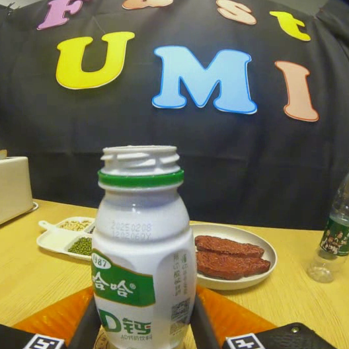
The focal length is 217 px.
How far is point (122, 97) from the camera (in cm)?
72.1
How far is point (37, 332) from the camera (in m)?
0.075
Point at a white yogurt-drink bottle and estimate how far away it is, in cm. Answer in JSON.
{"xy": [142, 267], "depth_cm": 8.5}
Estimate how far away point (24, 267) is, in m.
0.303
